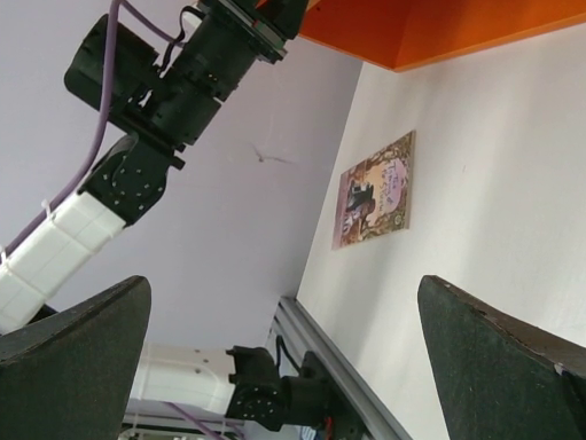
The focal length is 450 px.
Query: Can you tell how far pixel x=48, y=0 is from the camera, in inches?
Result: Approx. 27.7 in
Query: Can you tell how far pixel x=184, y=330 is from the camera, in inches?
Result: Approx. 34.2 in
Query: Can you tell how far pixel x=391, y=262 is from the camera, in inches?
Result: Approx. 21.7 in
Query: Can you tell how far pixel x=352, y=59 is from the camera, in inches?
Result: Approx. 33.2 in
